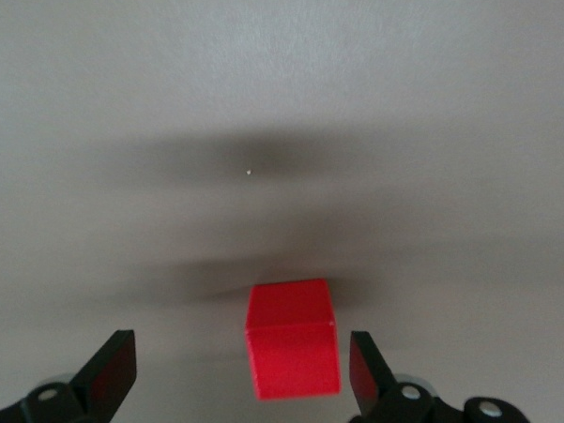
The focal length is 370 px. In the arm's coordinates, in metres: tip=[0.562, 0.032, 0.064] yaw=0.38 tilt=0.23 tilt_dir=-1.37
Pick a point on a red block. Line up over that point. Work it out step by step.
Red block: at (289, 328)
Spot straight below the gripper: (254, 263)
Error right in the image ≈ 0.021 m
Error up in the image ≈ -0.015 m
Image right, in the arm's axes = (cos(yaw), sin(yaw)) = (cos(0.38), sin(0.38)) = (0.929, 0.371)
Image up, in the arm's axes = (-sin(yaw), cos(yaw)) = (-0.371, 0.929)
Move = error right × image right + error up × image up = 0.021 × (0.929, 0.371) + (-0.015) × (-0.371, 0.929) = (0.025, -0.006) m
Goal = tip + move = (0.562, 0.032) + (0.025, -0.006) = (0.587, 0.026) m
Length of the move = √(0.025² + (-0.006)²) = 0.026 m
Lined up to begin with (within 0.02 m)? 0.026 ≥ 0.02, so no
